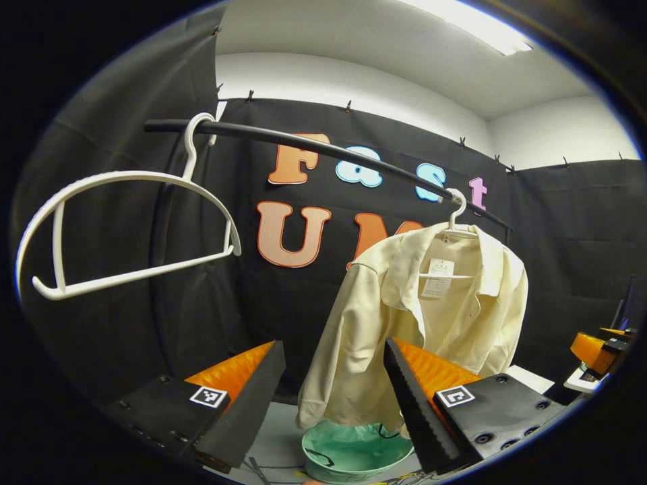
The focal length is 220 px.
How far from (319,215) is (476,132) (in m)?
1.523

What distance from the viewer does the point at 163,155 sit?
0.571 meters

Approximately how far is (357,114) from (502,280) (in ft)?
3.884

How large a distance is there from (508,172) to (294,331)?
1.791m

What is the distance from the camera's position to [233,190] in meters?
0.952

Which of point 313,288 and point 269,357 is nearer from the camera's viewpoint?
point 269,357

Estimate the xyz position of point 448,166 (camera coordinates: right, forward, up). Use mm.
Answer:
(706, 1009, 496)

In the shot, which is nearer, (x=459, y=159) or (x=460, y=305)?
(x=460, y=305)

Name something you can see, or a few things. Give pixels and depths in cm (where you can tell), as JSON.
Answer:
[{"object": "black rail", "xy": [335, 151], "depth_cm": 24.9}, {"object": "cream shirt", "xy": [443, 310], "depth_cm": 35.3}, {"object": "empty white hanger", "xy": [126, 229]}, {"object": "green laundry hamper", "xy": [354, 453]}]

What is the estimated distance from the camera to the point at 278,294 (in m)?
0.955

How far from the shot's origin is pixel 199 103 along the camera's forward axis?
0.669 meters

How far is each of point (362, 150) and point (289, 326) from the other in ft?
3.470

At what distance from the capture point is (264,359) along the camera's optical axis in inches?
4.20

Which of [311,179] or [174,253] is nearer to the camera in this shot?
[174,253]

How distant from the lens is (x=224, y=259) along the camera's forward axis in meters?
0.957

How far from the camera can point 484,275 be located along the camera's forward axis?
0.284m

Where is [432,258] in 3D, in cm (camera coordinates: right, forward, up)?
(20.0, 36.0, -3.3)

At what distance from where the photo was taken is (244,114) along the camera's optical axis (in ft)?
3.093
